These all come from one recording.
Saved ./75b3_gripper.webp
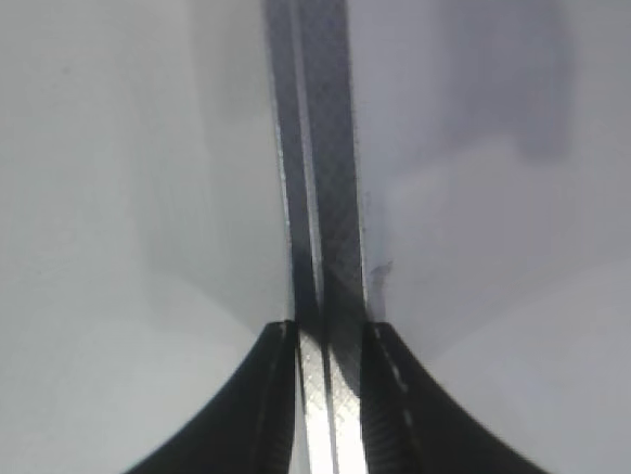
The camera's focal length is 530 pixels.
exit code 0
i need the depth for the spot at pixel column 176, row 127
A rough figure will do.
~12 centimeters
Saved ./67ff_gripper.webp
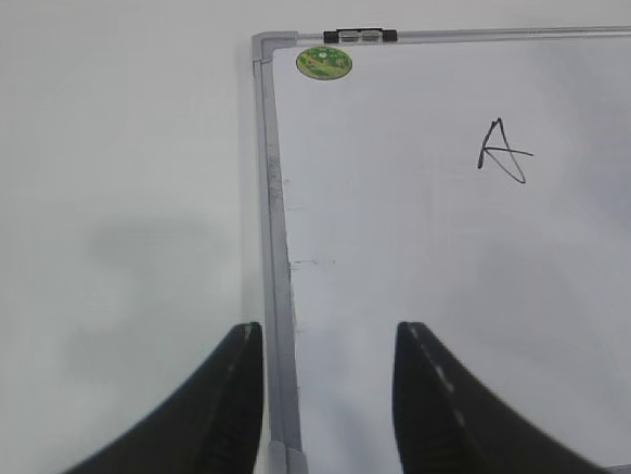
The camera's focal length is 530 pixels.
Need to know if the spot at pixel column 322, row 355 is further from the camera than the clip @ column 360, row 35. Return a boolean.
False
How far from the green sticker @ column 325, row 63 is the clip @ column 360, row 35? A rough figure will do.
~6 centimeters
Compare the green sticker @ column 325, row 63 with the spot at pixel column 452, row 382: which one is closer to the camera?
The spot at pixel column 452, row 382
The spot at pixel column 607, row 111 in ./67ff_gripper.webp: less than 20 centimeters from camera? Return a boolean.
False
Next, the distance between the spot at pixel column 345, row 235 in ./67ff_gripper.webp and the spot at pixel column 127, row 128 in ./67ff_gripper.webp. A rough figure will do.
~22 centimeters
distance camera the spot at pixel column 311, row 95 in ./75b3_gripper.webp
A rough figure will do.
~12 centimeters
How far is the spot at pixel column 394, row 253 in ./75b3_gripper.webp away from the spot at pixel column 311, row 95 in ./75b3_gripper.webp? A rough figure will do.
~4 centimeters
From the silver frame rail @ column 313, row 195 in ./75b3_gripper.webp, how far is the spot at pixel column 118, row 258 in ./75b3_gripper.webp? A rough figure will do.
~5 centimeters
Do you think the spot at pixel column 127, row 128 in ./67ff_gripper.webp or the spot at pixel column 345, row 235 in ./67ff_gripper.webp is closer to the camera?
The spot at pixel column 345, row 235 in ./67ff_gripper.webp
